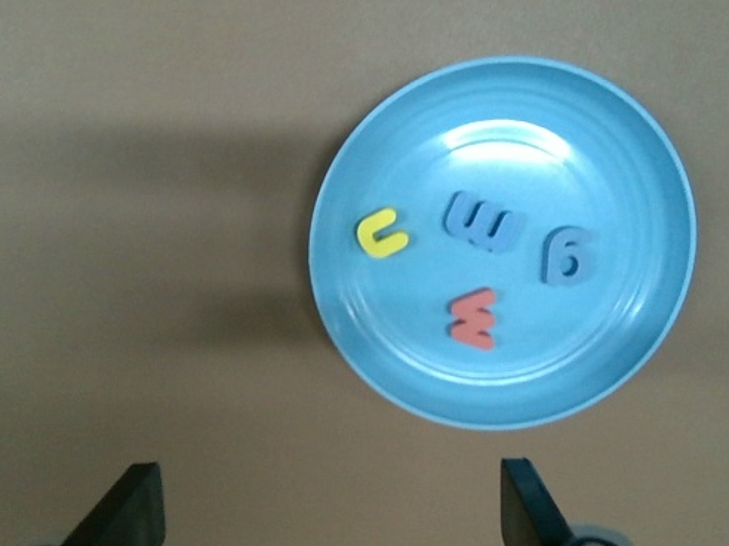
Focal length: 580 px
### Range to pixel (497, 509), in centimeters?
36.1

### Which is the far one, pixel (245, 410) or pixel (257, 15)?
pixel (245, 410)

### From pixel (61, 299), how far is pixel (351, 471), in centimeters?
20.0

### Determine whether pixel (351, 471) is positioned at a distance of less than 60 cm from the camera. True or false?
True.

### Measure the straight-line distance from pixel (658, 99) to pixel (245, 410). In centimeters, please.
28.8

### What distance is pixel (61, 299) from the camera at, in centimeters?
33.2

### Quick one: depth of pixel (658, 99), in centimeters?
29.1

